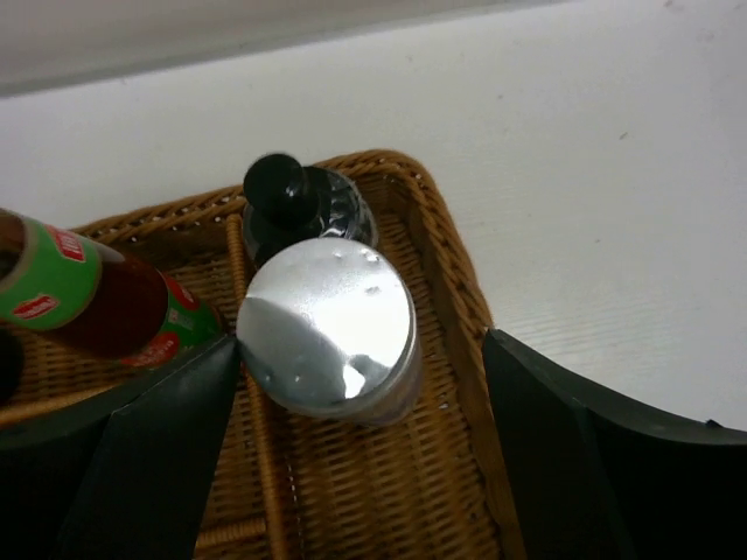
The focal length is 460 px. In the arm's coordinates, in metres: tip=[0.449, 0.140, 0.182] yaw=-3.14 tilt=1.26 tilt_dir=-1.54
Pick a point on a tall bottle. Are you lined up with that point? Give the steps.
Tall bottle: at (89, 296)
Where the gripper would land if lowered straight down: (360, 343)
Gap right in the image ≈ -0.110 m
Gap up in the image ≈ 0.026 m
Image right, in the arm's axes = (cos(yaw), sin(yaw)) = (cos(-3.14), sin(-3.14)) = (-1.000, -0.002)
Image up, in the arm's axes = (-sin(yaw), cos(yaw)) = (0.002, -1.000)
Move = gap right × image right + gap up × image up = -0.110 × (-1.000, -0.002) + 0.026 × (0.002, -1.000) = (0.110, -0.026) m
Target = tip + move = (0.449, 0.140) + (0.110, -0.026) = (0.559, 0.114) m
Length of the move = √(0.110² + (-0.026)²) = 0.113 m
Lined up (within 0.02 m)? 0.113 ≥ 0.02, so no
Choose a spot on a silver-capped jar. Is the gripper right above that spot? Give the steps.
Silver-capped jar: at (328, 327)
Where the gripper would land if lowered straight down: (360, 343)
Gap right in the image ≈ -0.009 m
Gap up in the image ≈ 0.003 m
Image right, in the arm's axes = (cos(yaw), sin(yaw)) = (cos(-3.14), sin(-3.14)) = (-1.000, -0.002)
Image up, in the arm's axes = (-sin(yaw), cos(yaw)) = (0.002, -1.000)
Move = gap right × image right + gap up × image up = -0.009 × (-1.000, -0.002) + 0.003 × (0.002, -1.000) = (0.009, -0.003) m
Target = tip + move = (0.449, 0.140) + (0.009, -0.003) = (0.458, 0.137) m
Length of the move = √(0.009² + (-0.003)²) = 0.009 m
Lined up (within 0.02 m)? 0.009 < 0.02, so yes
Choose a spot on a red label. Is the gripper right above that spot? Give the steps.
Red label: at (42, 303)
Where the gripper would land if lowered straight down: (360, 343)
Gap right in the image ≈ -0.117 m
Gap up in the image ≈ 0.019 m
Image right, in the arm's axes = (cos(yaw), sin(yaw)) = (cos(-3.14), sin(-3.14)) = (-1.000, -0.002)
Image up, in the arm's axes = (-sin(yaw), cos(yaw)) = (0.002, -1.000)
Move = gap right × image right + gap up × image up = -0.117 × (-1.000, -0.002) + 0.019 × (0.002, -1.000) = (0.117, -0.019) m
Target = tip + move = (0.449, 0.140) + (0.117, -0.019) = (0.566, 0.121) m
Length of the move = √(0.117² + (-0.019)²) = 0.119 m
Lined up (within 0.02 m)? 0.119 ≥ 0.02, so no
